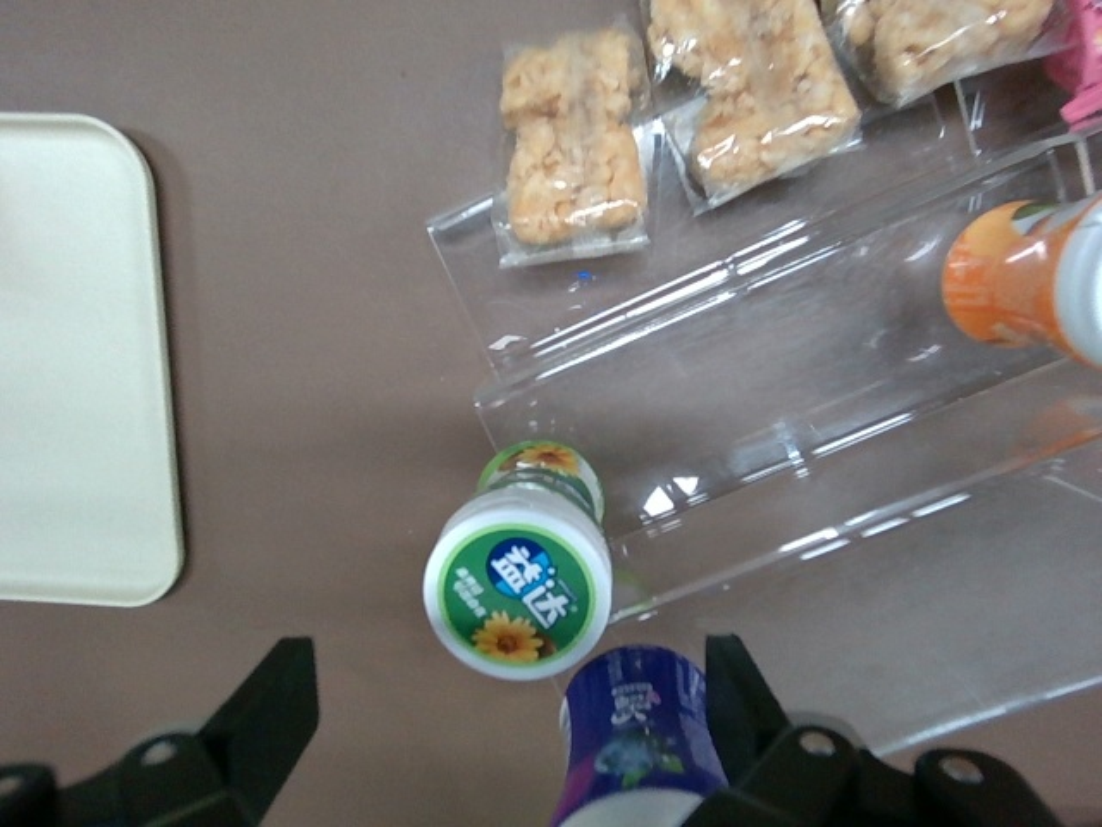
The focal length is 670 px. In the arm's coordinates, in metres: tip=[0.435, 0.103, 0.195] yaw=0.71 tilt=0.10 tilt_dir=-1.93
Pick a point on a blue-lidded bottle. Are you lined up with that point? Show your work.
Blue-lidded bottle: pixel (641, 726)
Spot straight below the gripper: (535, 580)
Offset right in the picture: about 0.029 m
Offset up in the picture: about -0.033 m
Picture right, in the arm's axes = (cos(yaw), sin(yaw)) = (cos(0.71), sin(0.71)) = (0.758, 0.652)
Picture up, in the arm's axes = (-sin(yaw), cos(yaw)) = (-0.652, 0.758)
Move = offset right * picture right + offset up * picture up = 0.029 * (0.758, 0.652) + (-0.033) * (-0.652, 0.758) = (0.043, -0.006) m
New position = tip + move = (0.435, 0.103) + (0.043, -0.006) = (0.478, 0.097) m
Distance to move = sqrt(0.043^2 + (-0.006)^2) = 0.043 m
Lined up (within 0.02 m)? 0.043 >= 0.02, so no
